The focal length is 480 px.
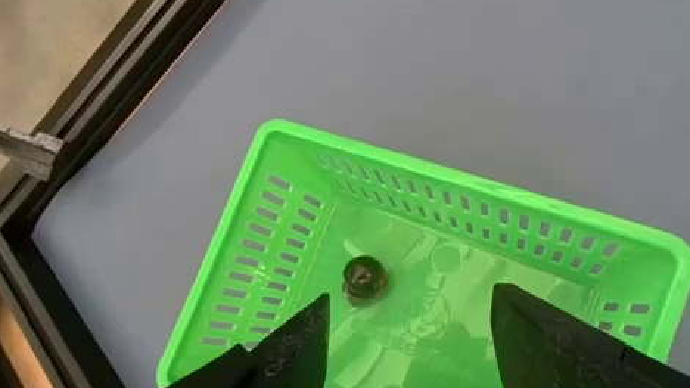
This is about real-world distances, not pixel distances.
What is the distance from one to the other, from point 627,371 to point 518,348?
0.024m

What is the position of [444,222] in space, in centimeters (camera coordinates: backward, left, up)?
(-19.6, -4.1, -1.2)

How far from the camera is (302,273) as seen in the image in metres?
0.224

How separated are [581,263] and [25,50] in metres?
1.885

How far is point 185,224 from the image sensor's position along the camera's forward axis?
0.262 meters

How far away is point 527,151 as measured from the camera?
0.209 metres

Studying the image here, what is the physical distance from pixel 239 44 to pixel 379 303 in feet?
0.557

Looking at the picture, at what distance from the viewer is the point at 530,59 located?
220 millimetres

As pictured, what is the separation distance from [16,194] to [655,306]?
0.337 m

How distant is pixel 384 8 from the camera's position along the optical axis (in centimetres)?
25.4

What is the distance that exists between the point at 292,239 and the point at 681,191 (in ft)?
0.527

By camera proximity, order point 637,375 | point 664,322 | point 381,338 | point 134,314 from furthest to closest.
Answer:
1. point 134,314
2. point 381,338
3. point 664,322
4. point 637,375

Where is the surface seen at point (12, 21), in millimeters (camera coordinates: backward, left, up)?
(-1665, 1121, 579)

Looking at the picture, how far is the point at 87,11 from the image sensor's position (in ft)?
5.052

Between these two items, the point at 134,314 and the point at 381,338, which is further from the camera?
the point at 134,314

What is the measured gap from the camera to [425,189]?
17.4cm

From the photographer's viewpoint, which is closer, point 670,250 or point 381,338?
point 670,250

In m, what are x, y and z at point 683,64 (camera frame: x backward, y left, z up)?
(-0.196, -0.140, 0.054)

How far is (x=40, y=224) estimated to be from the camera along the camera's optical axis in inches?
11.86

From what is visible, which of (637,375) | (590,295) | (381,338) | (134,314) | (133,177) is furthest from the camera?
(133,177)

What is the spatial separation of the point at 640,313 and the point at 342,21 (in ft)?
0.651

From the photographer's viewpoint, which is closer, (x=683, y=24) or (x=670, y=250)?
(x=670, y=250)

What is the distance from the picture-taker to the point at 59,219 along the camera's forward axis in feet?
0.973
